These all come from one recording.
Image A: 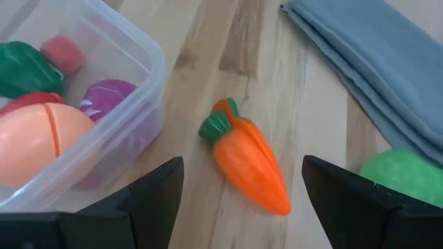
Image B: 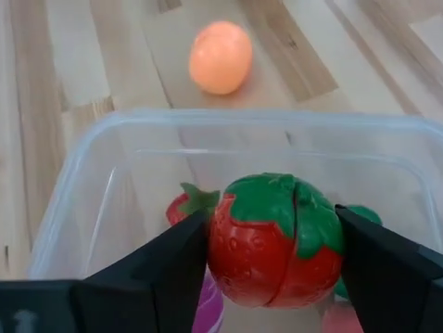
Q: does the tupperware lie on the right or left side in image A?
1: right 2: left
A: 2
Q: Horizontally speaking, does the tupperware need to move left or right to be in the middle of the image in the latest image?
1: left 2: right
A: 2
